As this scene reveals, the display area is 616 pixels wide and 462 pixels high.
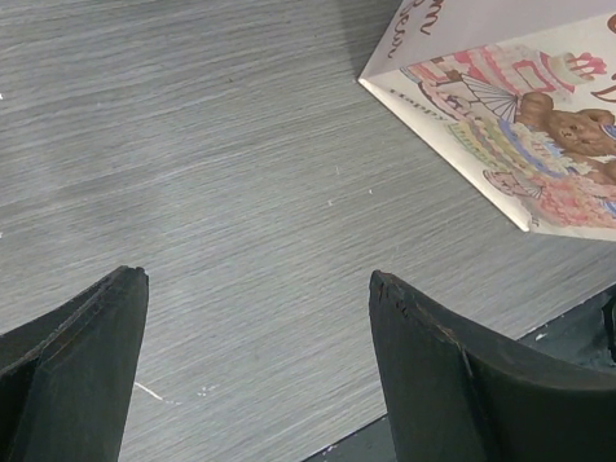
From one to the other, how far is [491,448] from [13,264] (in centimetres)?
26.4

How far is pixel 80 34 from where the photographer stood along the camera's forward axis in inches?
10.36

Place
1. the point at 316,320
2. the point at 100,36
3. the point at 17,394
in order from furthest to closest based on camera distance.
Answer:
1. the point at 316,320
2. the point at 100,36
3. the point at 17,394

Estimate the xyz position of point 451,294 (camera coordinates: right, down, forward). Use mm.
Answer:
(115, 51, 423)

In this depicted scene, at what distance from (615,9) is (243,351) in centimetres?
26.8

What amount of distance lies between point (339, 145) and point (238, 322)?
0.138 m

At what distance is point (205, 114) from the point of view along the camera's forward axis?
30.3 centimetres

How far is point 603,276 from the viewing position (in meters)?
0.520

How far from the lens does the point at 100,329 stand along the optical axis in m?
0.104

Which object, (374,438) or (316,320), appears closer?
(316,320)

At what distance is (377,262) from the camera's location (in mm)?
381

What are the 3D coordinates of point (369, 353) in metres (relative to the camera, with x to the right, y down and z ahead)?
(0.045, 0.092, 0.389)

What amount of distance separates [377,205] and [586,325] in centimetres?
28.5

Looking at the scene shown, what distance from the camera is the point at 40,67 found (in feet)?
0.840

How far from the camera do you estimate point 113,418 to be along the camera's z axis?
11.5 centimetres

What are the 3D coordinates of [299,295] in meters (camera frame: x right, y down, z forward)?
(-0.006, 0.044, 0.353)

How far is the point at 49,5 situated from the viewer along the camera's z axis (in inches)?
10.00

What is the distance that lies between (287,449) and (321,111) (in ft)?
0.782

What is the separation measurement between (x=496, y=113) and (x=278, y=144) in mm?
133

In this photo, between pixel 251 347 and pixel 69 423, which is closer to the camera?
pixel 69 423

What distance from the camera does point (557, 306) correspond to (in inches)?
19.32

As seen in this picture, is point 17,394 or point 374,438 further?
point 374,438

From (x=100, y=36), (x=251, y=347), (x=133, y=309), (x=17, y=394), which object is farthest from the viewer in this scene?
(x=251, y=347)
